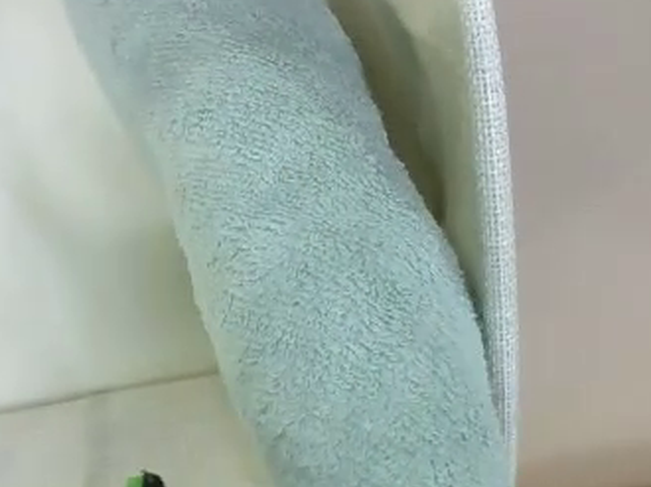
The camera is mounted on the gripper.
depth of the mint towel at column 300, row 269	0.135 m
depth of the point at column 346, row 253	0.136 m
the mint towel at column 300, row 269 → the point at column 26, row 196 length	0.182 m
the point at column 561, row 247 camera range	0.318 m
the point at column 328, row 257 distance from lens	0.136 m
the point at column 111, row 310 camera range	0.297 m
